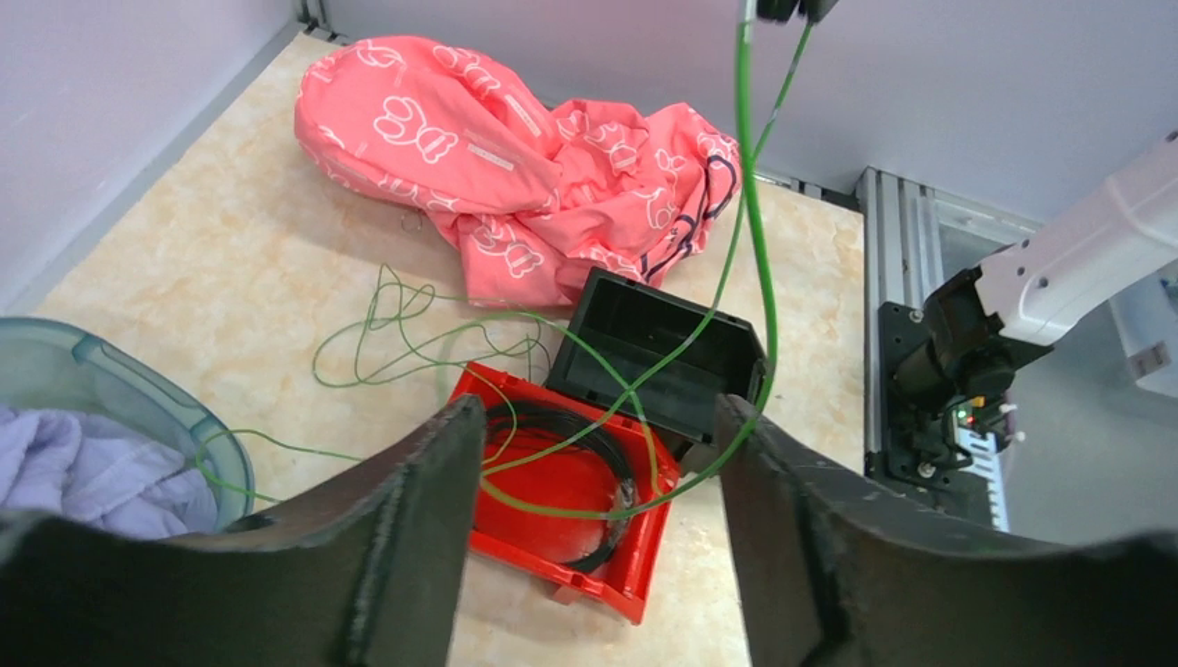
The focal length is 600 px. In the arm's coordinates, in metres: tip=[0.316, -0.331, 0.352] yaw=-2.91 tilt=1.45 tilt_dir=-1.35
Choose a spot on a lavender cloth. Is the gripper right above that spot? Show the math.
Lavender cloth: at (88, 471)
Where the gripper would land: (544, 616)
Error right in the image ≈ -0.298 m
Error up in the image ≈ 0.067 m
Image right, in the arm's axes = (cos(yaw), sin(yaw)) = (cos(-2.91), sin(-2.91)) = (-0.973, -0.230)
Image up, in the arm's axes = (-sin(yaw), cos(yaw)) = (0.230, -0.973)
Move = error right · image right + error up · image up = -0.298 · (-0.973, -0.230) + 0.067 · (0.230, -0.973) = (0.305, 0.003) m
Target = tip + move = (0.316, -0.331) + (0.305, 0.003) = (0.621, -0.328) m
Length of the move = √(0.305² + 0.003²) = 0.305 m
Lined up (within 0.02 m)? 0.305 ≥ 0.02, so no
